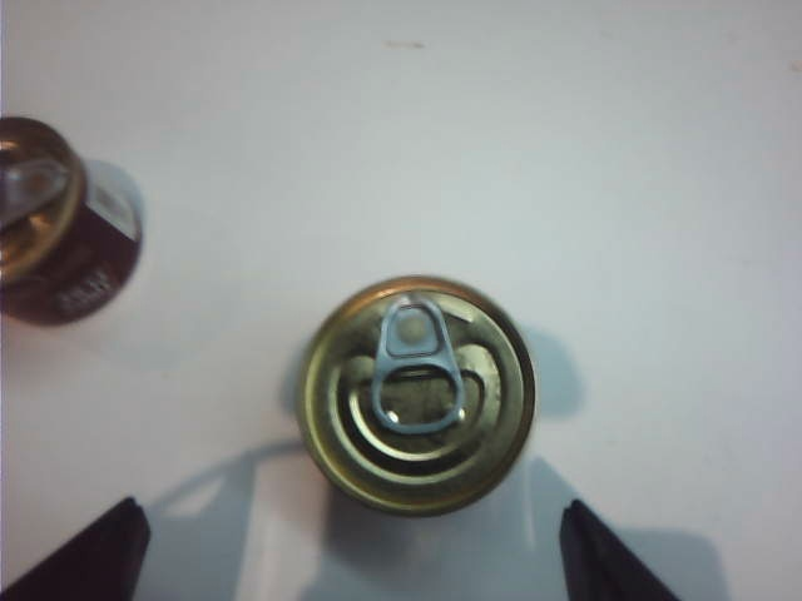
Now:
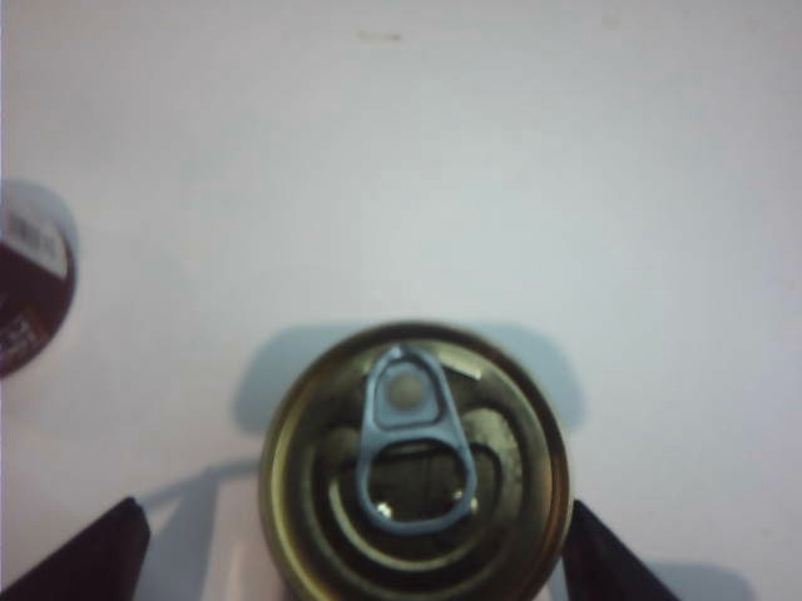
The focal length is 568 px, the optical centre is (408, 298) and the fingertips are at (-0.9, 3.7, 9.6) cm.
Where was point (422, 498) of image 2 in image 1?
[422, 409]
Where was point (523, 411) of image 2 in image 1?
[503, 346]
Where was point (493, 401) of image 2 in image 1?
[481, 339]
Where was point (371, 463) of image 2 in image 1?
[383, 381]
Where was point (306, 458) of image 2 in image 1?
[332, 376]
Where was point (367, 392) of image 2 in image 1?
[382, 329]
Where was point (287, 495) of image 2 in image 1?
[317, 403]
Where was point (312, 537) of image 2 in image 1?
[336, 434]
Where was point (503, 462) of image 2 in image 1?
[486, 384]
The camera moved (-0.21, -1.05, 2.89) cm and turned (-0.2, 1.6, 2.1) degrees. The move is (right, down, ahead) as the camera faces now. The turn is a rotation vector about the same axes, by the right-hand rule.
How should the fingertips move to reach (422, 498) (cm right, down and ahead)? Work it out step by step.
Match in image 1: (422, 409)
Lens distortion: small
Without the rotation = (422, 409) rotated by (0.2, -1.6, -2.1) degrees = (410, 407)
Disparity in y = 407 − 498 = -91 px
Pixels from centre = 407 − 298 = 109 px
Depth = (focal length × move down − pixels from centre × move ahead) ÷ disparity = (568 × (-1.05) − 109 × 2.89) ÷ (-91) = (-596.4 − 315.01) ÷ (-91) = -911.41 ÷ (-91) = 10.0 cm
Right of the camera = (x − centre x) × depth ÷ focal length = (422 − 408) × 10.0 ÷ 568 = 0.2 cm
Down from the camera = (y − centre y) × depth ÷ focal length = (498 − 298) × 10.0 ÷ 568 = 3.5 cm
Offset = (right, down, depth) − fingertips = (0.2, 3.5, 10.0) − (-0.9, 3.7, 9.6) = (1.1, -0.2, 0.4) cm
Between the fingers? yes
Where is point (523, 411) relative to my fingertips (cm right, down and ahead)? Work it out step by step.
Match in image 1: (503, 346)
Lens distortion: small
Without the rotation = (503, 346) rotated by (0.2, -1.6, -2.1) degrees = (488, 341)
Disparity in y = 341 − 411 = -70 px
Pixels from centre = 341 − 298 = 43 px
Depth = (focal length × move down − pixels from centre × move ahead) ÷ disparity = (568 × (-1.05) − 43 × 2.89) ÷ (-70) = (-596.4 − 124.27) ÷ (-70) = -720.67 ÷ (-70) = 10.3 cm
Right of the camera = (x − centre x) × depth ÷ focal length = (523 − 408) × 10.3 ÷ 568 = 2.1 cm
Down from the camera = (y − centre y) × depth ÷ focal length = (411 − 298) × 10.3 ÷ 568 = 2.0 cm
Offset = (right, down, depth) − fingertips = (2.1, 2.0, 10.3) − (-0.9, 3.7, 9.6) = (3.0, -1.7, 0.7) cm
Between the fingers? no
